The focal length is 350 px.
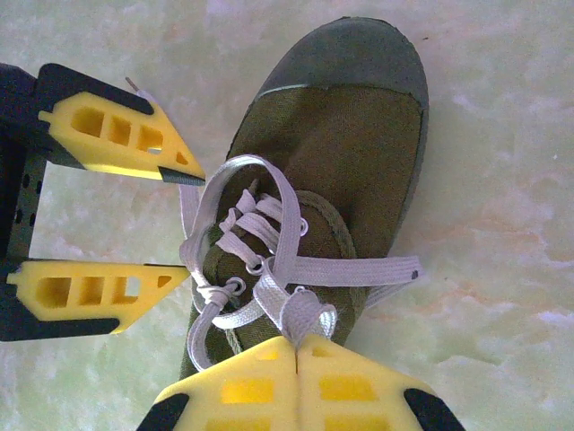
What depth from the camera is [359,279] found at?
14.2cm

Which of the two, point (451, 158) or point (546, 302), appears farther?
point (451, 158)

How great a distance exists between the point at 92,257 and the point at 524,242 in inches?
11.34

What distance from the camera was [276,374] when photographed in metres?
0.071

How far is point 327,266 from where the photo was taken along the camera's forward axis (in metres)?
0.141

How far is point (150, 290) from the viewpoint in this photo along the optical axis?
0.142 meters

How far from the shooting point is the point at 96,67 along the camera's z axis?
11.72 inches

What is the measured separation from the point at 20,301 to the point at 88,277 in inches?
0.83

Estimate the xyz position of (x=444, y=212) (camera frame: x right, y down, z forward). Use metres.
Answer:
(0.077, -0.002, 0.174)

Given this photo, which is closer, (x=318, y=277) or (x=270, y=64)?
(x=318, y=277)

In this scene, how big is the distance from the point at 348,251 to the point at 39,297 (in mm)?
115

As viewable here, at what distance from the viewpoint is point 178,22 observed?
263 mm

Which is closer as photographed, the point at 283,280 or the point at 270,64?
the point at 283,280

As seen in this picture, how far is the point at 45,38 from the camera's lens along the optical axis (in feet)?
1.097

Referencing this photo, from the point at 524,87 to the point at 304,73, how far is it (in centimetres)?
10.5

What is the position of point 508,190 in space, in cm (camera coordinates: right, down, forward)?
(10.4, -1.2, 16.3)

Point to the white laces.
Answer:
[359, 268]

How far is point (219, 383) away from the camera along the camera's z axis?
0.068 m
